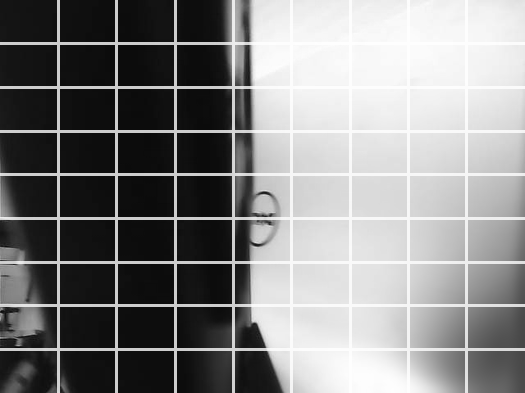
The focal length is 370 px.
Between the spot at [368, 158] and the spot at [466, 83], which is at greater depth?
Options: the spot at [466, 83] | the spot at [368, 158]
the spot at [368, 158]

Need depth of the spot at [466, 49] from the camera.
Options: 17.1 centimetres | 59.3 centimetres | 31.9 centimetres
17.1 centimetres

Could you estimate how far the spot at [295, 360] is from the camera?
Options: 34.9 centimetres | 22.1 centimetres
22.1 centimetres

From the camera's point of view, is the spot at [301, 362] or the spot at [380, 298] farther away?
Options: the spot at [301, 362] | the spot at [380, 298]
the spot at [301, 362]

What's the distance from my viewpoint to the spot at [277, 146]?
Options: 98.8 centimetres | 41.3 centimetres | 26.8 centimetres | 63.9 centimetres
26.8 centimetres

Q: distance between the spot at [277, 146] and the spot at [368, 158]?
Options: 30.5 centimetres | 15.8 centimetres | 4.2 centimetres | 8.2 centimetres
8.2 centimetres

